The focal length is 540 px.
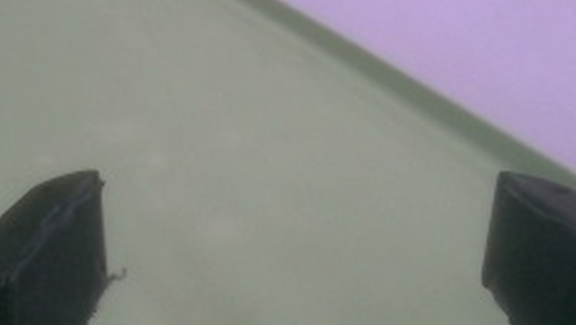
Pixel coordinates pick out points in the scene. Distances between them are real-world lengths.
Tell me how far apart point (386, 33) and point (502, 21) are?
0.08m

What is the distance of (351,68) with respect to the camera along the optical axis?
11.29 inches

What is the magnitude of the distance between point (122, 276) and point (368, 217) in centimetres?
9.6

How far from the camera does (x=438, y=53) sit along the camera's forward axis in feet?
1.03

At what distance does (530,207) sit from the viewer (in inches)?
3.59

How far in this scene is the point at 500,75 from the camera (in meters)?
0.30

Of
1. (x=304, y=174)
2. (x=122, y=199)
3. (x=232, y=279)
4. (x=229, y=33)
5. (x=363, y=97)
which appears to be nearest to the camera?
(x=232, y=279)

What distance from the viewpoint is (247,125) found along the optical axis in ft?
0.81

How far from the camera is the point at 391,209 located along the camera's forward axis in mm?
219

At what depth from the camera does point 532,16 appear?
14.22 inches

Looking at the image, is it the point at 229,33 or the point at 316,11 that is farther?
the point at 316,11

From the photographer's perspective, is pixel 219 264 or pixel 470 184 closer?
pixel 219 264

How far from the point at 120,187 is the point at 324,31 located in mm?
148

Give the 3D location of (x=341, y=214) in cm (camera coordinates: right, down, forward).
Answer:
(2.0, 2.0, 21.4)

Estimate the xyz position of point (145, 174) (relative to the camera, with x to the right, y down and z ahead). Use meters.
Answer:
(-0.059, 0.005, 0.218)

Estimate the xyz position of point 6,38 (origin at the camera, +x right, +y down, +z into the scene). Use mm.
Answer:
(-152, -67, 279)

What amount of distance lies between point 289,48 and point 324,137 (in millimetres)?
75

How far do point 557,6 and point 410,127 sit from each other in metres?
0.19

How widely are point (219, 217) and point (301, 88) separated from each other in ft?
0.31

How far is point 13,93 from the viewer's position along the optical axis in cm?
24.7

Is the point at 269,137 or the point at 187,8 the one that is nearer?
the point at 269,137

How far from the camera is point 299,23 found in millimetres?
307

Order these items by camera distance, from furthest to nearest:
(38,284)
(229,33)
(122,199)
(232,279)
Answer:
1. (229,33)
2. (122,199)
3. (232,279)
4. (38,284)
